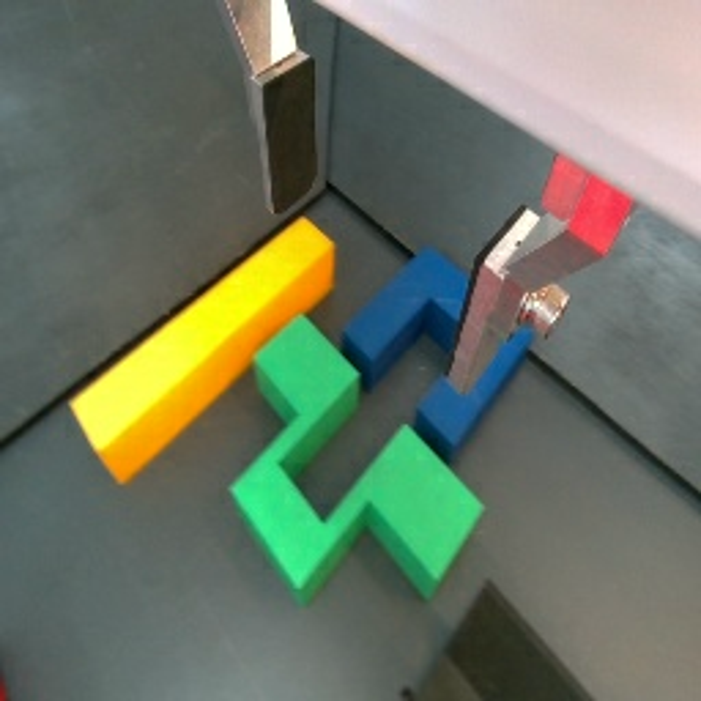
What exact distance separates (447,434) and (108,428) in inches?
8.26

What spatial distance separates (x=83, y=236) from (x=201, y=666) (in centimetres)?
23.8

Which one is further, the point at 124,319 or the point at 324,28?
the point at 324,28

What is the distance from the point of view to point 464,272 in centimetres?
35.8

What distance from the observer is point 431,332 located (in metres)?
0.34

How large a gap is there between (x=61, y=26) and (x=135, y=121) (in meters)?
0.06

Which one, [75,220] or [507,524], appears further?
[75,220]

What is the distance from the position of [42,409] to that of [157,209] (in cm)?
14.0

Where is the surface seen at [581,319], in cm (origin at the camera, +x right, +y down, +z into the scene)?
(17.6, -1.9, 31.3)

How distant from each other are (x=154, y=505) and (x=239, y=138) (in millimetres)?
239

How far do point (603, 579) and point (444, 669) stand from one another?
0.11m

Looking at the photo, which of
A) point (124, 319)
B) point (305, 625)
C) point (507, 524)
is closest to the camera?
point (305, 625)

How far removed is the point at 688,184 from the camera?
53 millimetres

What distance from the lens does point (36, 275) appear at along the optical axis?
0.977 ft

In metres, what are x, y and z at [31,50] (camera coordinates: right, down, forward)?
(-0.213, -0.156, 0.292)

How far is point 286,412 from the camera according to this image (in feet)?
0.97

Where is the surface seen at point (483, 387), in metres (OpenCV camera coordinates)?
(0.094, 0.017, 0.287)

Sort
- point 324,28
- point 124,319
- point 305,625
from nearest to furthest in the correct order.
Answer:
point 305,625 < point 124,319 < point 324,28

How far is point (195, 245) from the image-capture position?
0.36 m

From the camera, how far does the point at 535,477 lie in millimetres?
289

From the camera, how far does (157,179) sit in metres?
0.34

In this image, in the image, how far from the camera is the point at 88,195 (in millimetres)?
313

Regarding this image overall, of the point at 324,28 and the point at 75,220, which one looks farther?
the point at 324,28
